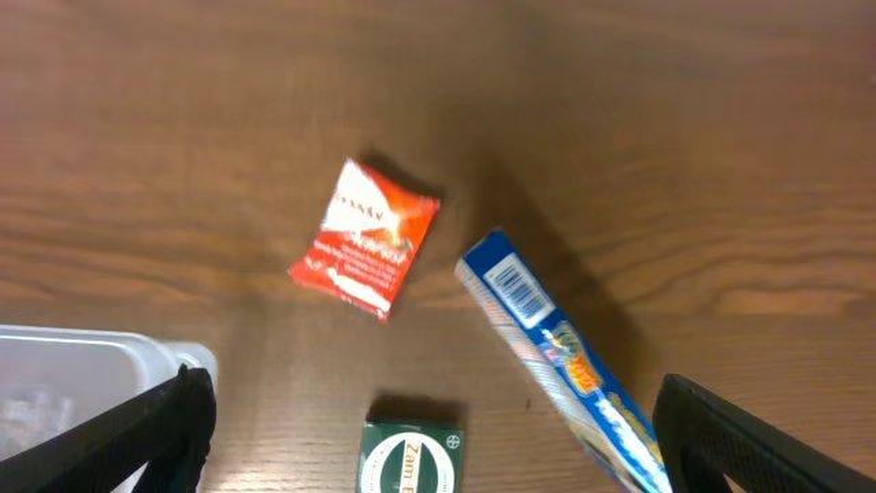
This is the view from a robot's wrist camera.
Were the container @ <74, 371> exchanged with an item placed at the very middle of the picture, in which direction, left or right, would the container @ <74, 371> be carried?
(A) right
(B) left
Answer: A
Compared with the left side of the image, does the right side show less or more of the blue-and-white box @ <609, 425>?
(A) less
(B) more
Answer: B
